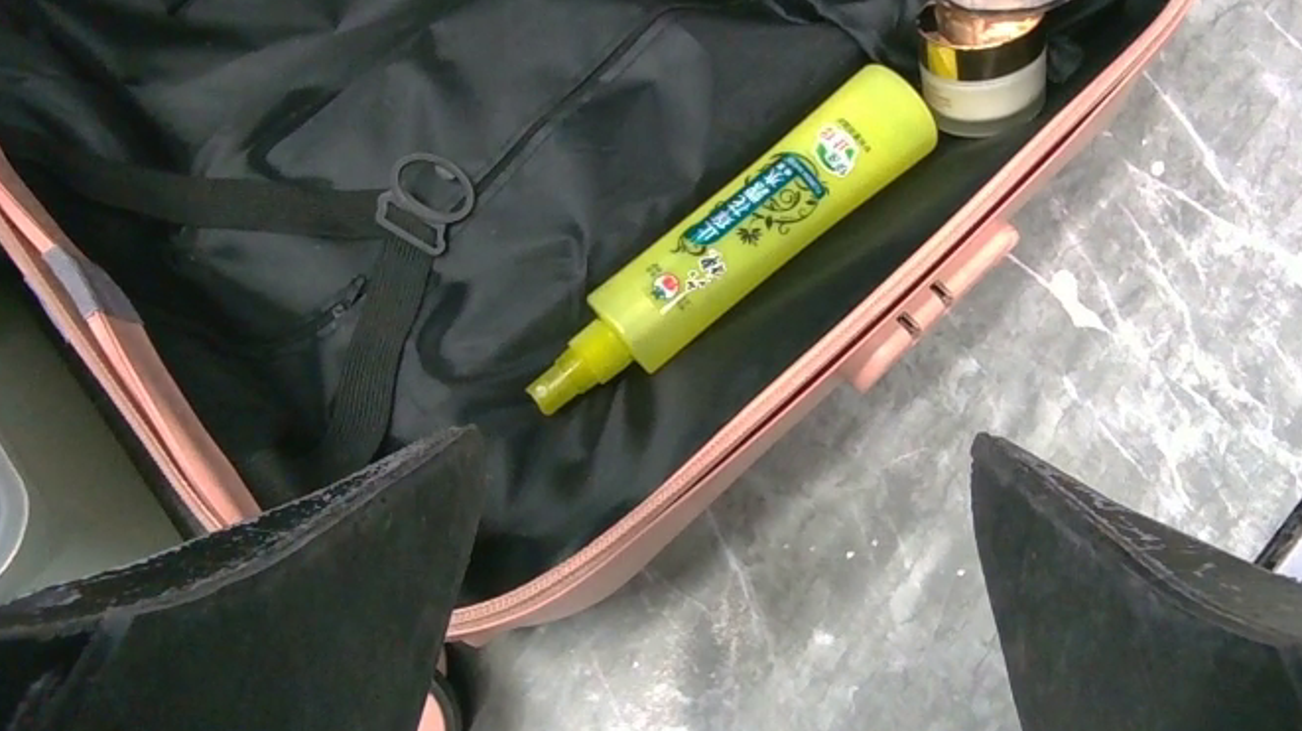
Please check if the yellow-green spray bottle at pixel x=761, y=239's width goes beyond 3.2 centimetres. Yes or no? Yes
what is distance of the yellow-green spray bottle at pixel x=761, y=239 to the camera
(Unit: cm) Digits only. 36
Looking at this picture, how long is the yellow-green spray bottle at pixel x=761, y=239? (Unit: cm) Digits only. 21
